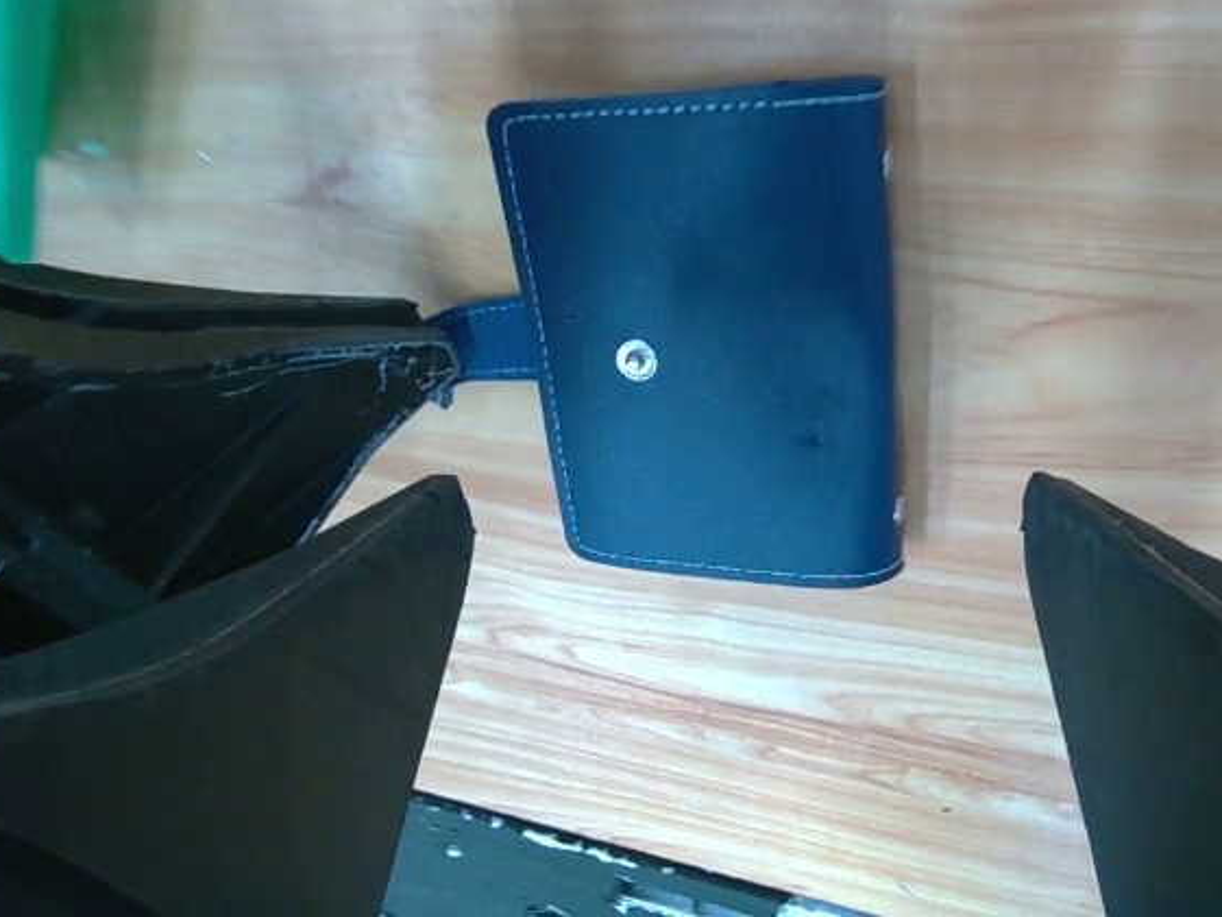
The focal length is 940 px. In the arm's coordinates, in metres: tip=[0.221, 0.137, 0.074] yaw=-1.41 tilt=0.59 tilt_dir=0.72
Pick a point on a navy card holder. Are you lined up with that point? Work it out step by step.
Navy card holder: pixel (698, 319)
Going straight down, the gripper lands at: (796, 395)
Gap right in the image ≈ -0.021 m
Gap up in the image ≈ 0.015 m
Image right, in the arm's axes = (cos(yaw), sin(yaw)) = (cos(-1.41), sin(-1.41)) = (0.160, -0.987)
Image up, in the arm's axes = (-sin(yaw), cos(yaw)) = (0.987, 0.160)
Move = gap right * image right + gap up * image up = -0.021 * (0.160, -0.987) + 0.015 * (0.987, 0.160) = (0.011, 0.023) m
New position = tip + move = (0.221, 0.137) + (0.011, 0.023) = (0.232, 0.160) m
Distance to move = sqrt(0.011^2 + 0.023^2) = 0.025 m
Lined up (within 0.02 m)? 0.025 >= 0.02, so no
